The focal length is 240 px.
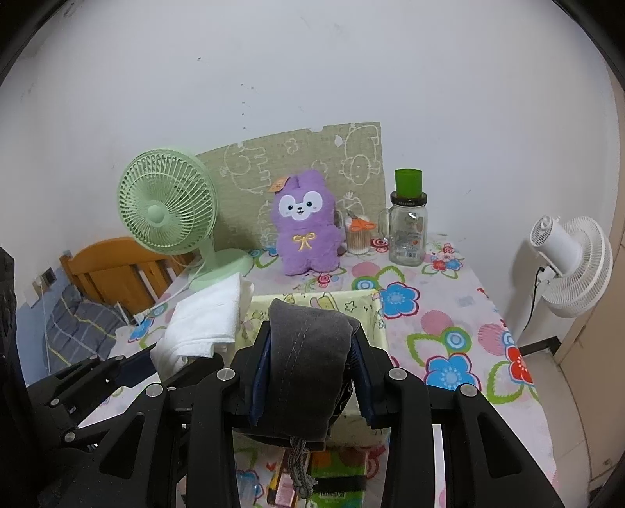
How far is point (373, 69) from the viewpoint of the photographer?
1.212 feet

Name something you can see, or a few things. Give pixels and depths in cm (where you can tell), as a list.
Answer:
- folded dark grey garment (307, 352): 9.3 cm
- white fan (566, 266)
- basket (375, 309): 24.6 cm
- white towel (207, 317): 12.9 cm
- flowered table (449, 313): 33.2 cm

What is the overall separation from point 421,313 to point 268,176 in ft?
1.439

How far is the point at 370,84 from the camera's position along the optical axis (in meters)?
0.391

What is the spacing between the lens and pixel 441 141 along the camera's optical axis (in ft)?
1.424

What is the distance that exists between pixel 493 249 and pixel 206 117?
2.772ft

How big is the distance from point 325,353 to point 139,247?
79.1cm

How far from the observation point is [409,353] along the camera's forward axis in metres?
0.290

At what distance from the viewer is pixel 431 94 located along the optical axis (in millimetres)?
379

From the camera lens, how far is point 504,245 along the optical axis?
535mm

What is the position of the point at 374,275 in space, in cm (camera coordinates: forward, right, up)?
(45.1, 12.3, -1.5)

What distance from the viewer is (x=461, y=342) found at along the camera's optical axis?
0.281 m

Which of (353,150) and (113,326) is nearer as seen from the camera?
(353,150)

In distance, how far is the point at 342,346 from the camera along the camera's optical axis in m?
0.093

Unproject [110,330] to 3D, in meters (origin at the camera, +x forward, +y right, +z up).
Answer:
(0.695, -0.805, -0.252)

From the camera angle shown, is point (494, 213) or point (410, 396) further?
point (494, 213)

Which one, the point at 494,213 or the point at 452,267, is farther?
the point at 494,213
